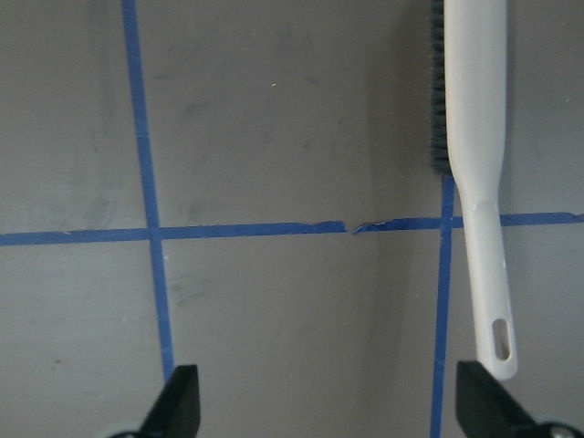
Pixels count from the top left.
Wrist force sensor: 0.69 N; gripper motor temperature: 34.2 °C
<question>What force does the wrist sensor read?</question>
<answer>0.69 N</answer>
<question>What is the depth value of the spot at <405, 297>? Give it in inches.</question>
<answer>14.2</answer>
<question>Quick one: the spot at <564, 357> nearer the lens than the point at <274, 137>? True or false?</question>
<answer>false</answer>
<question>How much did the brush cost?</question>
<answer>The photo can't show what the brush cost.</answer>
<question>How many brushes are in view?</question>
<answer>One</answer>
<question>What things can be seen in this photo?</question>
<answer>A white brush with dark bristles, a grey surface with blue lines, and dark gripper tips</answer>
